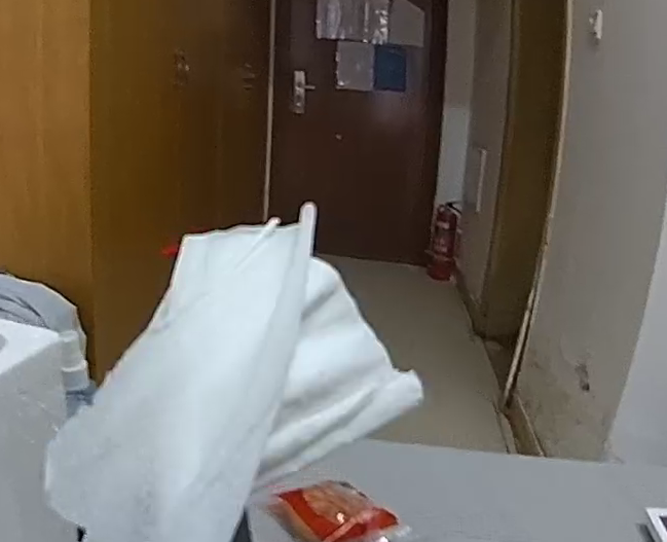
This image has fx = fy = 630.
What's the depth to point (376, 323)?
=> 2.97 meters
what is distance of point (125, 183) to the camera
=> 1.60 meters
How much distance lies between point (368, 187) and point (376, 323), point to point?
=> 1.19 meters
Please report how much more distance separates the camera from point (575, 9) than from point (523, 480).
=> 1.29 meters
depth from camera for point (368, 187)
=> 3.89 meters
